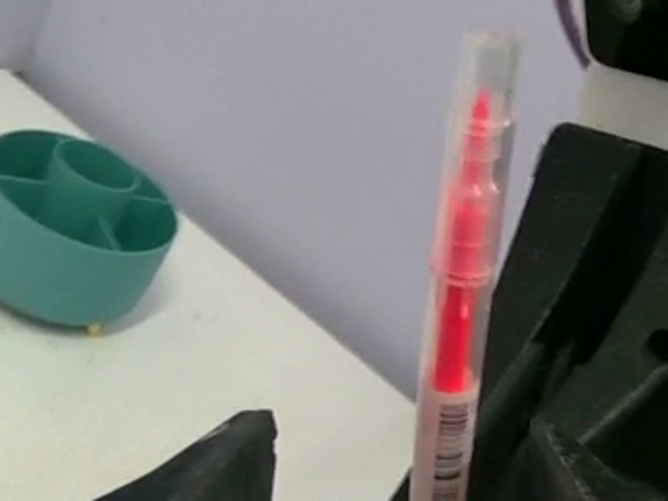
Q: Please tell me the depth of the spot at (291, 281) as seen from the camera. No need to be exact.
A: About 89 cm
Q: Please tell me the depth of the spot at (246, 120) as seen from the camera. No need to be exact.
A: About 87 cm
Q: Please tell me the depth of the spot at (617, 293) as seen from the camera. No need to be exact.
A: About 18 cm
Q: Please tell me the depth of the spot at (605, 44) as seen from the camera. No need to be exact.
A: About 20 cm
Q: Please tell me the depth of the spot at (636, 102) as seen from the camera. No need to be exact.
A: About 20 cm
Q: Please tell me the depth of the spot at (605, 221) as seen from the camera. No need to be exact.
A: About 18 cm
